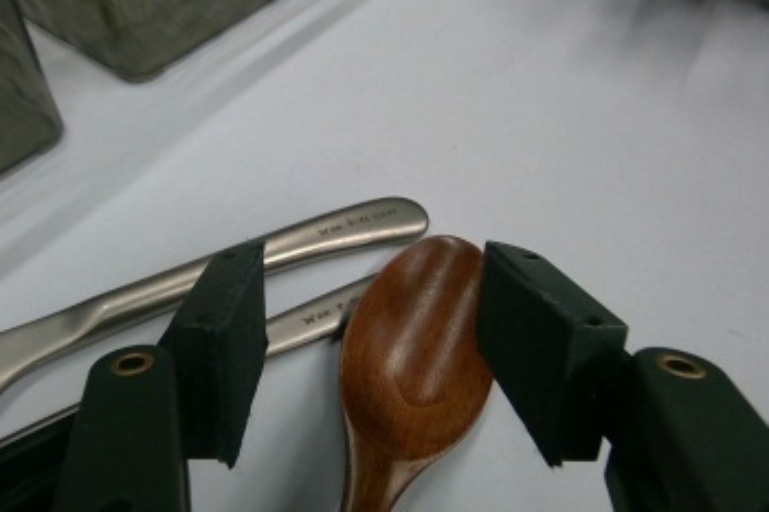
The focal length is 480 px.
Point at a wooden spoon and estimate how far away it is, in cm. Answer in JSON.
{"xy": [414, 374], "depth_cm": 11.0}
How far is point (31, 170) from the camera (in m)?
0.159
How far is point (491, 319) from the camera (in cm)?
9.1
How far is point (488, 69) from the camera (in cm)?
22.9
